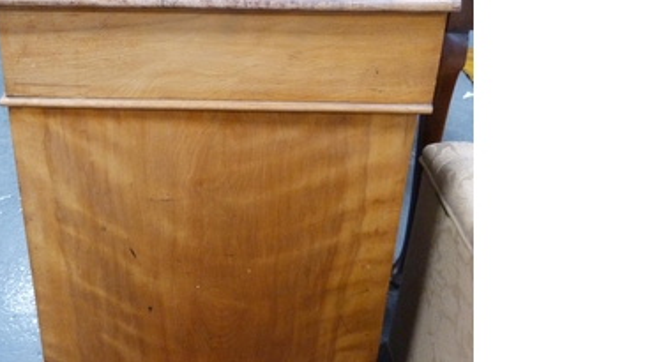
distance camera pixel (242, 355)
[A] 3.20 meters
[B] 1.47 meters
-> [B]
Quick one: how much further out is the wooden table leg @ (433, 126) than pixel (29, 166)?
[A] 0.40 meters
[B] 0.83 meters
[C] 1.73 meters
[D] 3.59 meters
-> [A]
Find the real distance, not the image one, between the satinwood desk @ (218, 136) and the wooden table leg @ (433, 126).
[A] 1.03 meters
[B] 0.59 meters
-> [B]
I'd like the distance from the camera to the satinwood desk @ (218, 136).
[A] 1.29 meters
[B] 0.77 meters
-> [A]
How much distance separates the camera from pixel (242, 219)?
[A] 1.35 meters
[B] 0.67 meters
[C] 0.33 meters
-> [A]
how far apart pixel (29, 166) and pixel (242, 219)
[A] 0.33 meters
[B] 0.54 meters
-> [A]
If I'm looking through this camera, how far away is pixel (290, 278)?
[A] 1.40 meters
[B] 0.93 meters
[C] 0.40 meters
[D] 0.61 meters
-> [A]
